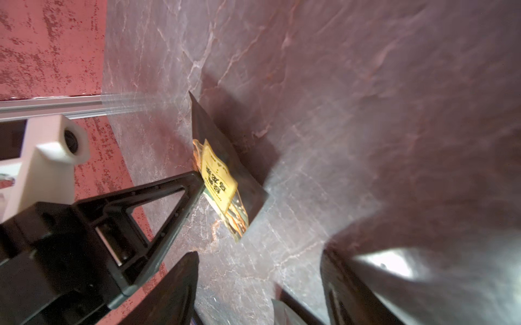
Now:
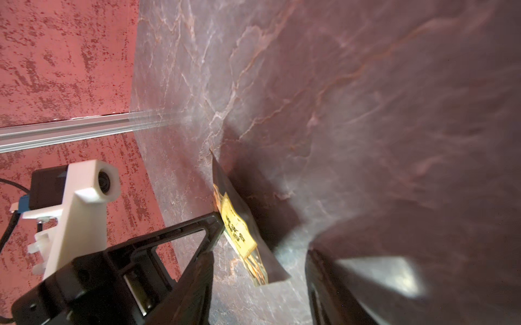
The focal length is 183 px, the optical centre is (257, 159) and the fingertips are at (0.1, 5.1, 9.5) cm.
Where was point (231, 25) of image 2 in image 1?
out of view
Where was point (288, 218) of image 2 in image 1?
[266, 155]
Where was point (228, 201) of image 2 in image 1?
[209, 147]
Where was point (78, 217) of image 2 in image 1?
[40, 172]
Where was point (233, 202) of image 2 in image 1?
[213, 145]
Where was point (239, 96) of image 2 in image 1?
[217, 36]
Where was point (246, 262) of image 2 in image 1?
[227, 217]
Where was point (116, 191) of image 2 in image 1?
[85, 153]
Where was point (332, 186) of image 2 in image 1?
[305, 105]
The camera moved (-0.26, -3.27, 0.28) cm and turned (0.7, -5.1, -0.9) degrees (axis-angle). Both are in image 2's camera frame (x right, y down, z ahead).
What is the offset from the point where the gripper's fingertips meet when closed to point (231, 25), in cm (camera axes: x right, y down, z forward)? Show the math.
Match in image 1: out of view, so can't triangulate
Estimated depth ≈ 10.0 cm
Right of the camera ≈ -1.4 cm
Down from the camera ≈ -6.9 cm
Offset = (right, down, depth) - fingertips = (-1.4, -6.9, 10.0) - (0.1, 5.1, 9.5) = (-1.5, -12.0, 0.5) cm
Between the fingers? no
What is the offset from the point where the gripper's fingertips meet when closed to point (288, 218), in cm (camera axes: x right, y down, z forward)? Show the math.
Match in image 1: (266, 155)
Lens distortion: small
With the camera's turn undone = (266, 155) rotated by (-0.7, 5.1, 0.9) degrees = (282, 157)
Parallax in y = 157 - 218 = -61 px
Pixels from centre = 157 - 159 = -2 px
Depth = (focal length * move down - pixels from centre * move ahead) / parallax = (183 * (-3.27) - (-2) * 0.28) / (-61) = (-598.41 - (-0.56)) / (-61) = -597.85 / (-61) = 9.8 cm
Right of the camera ≈ 1.7 cm
Down from the camera ≈ 2.9 cm
Offset = (right, down, depth) - fingertips = (1.7, 2.9, 9.8) - (0.1, 5.1, 9.5) = (1.6, -2.2, 0.3) cm
Between the fingers? maybe
